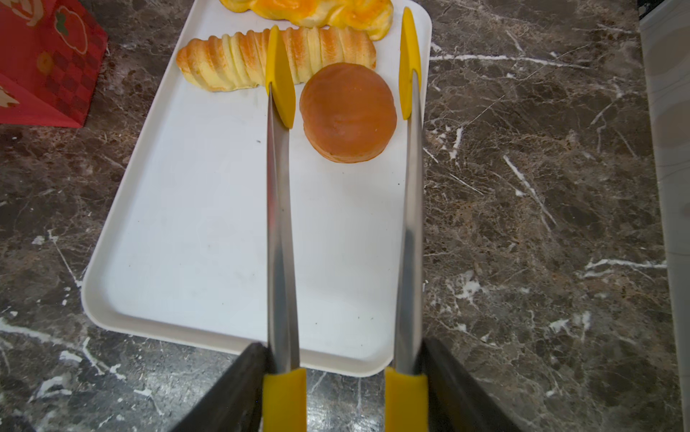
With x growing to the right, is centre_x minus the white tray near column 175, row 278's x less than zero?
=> No
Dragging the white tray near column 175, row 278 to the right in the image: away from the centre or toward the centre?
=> Toward the centre
